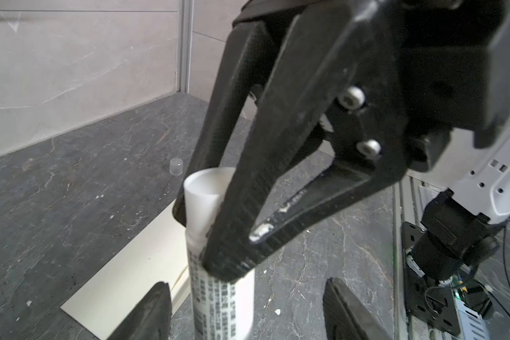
**Moving the white glue-stick tube at (223, 314) toward the cream-white envelope at (130, 283): is that a move to the left or to the right in this view? Format: JSON**
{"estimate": "left"}

**Against the white glue-stick tube at (223, 314), is the cream-white envelope at (130, 283) nearer to or farther from the camera? Reply closer or farther. Format: JSON**
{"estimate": "farther"}

